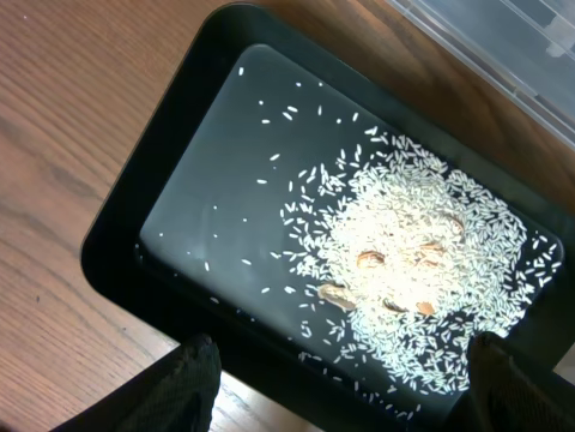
Q: how much distance between gripper fingers and the black tray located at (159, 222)
Answer in centimeters. Number only.
A: 20.6
